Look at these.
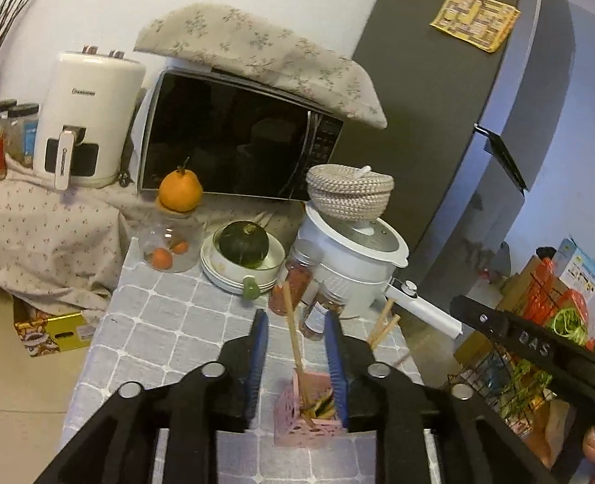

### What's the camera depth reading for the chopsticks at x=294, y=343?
0.311 meters

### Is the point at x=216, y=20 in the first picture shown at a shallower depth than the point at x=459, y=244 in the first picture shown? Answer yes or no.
yes

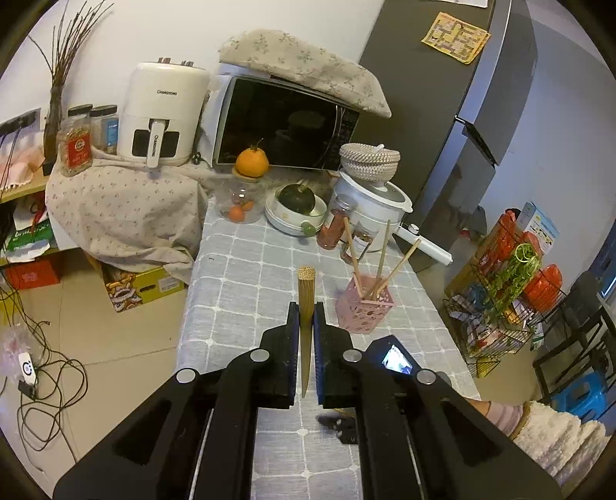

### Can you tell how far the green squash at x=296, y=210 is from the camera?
0.619 meters

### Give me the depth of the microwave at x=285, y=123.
0.600 meters

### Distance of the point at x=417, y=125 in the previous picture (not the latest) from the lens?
0.679 meters

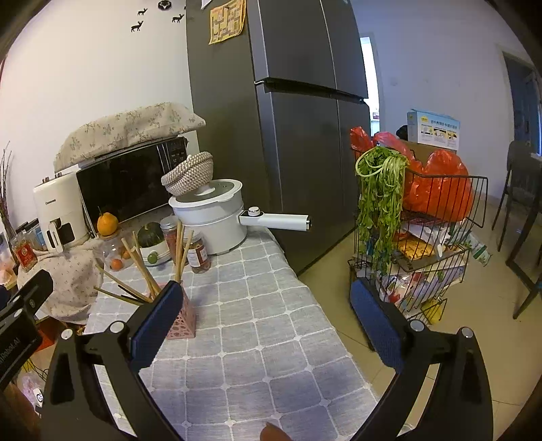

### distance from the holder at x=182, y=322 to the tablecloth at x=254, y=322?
0.146 meters

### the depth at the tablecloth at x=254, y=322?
0.395 meters

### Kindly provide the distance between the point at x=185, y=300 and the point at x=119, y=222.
0.490 meters

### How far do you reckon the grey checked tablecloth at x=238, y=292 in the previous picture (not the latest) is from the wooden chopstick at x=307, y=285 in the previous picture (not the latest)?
0.360 meters

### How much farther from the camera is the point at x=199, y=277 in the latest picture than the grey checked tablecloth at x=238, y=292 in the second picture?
0.099 meters

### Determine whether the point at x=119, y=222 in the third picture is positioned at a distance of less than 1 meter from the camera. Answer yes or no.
yes

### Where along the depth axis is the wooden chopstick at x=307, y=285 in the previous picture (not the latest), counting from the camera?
0.114 meters

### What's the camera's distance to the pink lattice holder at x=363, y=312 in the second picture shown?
0.414 meters

